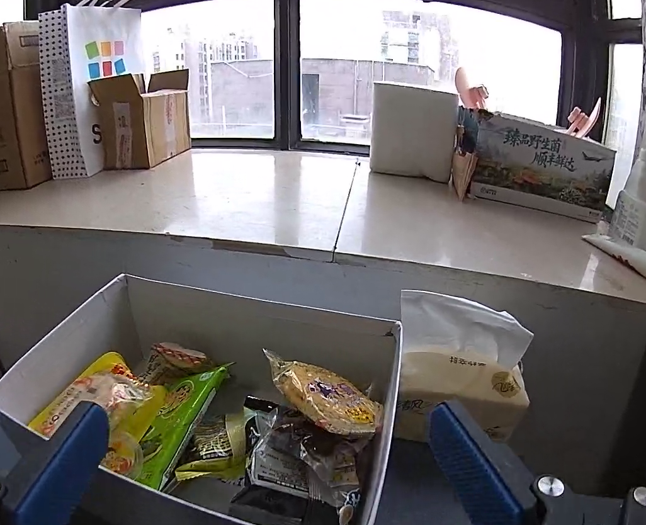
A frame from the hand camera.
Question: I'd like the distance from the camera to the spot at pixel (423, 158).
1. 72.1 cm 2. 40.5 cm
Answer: 1.

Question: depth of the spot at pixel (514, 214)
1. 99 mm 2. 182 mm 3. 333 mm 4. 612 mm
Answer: 4.

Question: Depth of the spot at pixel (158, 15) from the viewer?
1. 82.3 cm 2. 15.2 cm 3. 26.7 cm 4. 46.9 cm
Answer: 1.

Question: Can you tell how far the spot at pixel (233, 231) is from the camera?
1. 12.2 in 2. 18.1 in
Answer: 2.

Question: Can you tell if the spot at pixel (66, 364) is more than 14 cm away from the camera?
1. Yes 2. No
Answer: 1.

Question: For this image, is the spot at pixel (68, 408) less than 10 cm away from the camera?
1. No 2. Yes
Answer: 1.

